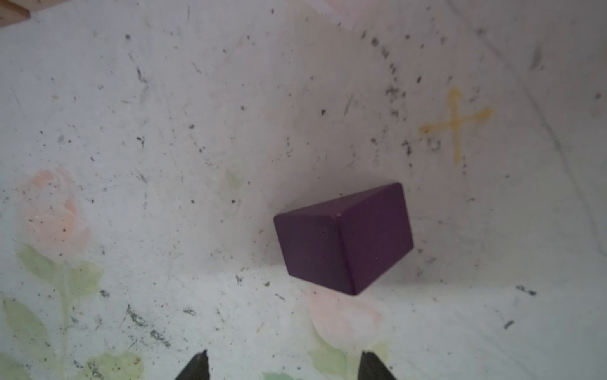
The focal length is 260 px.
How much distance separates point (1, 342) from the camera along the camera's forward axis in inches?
5.71

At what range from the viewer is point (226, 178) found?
0.12 m

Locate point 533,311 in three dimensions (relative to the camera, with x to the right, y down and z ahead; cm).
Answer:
(10.0, 5.0, 11.7)

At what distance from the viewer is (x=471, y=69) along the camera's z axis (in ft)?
0.35

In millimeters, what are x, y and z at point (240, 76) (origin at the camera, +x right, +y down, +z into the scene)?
(-27, -44, 114)

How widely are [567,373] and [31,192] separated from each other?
276 mm

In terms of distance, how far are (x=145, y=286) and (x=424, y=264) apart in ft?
0.46

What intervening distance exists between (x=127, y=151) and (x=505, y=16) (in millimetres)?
161

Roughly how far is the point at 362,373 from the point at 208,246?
0.279ft

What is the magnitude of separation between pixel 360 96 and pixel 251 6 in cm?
5.4

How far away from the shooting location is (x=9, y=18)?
114mm

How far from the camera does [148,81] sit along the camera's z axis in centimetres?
11.7

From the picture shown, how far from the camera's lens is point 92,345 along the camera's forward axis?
139 millimetres

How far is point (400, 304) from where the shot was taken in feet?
0.40

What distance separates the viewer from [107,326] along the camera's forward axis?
0.448 feet

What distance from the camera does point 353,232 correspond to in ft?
0.30

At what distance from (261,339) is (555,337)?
0.14 m

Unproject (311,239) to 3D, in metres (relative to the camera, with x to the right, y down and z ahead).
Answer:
(0.003, 0.018, 0.100)
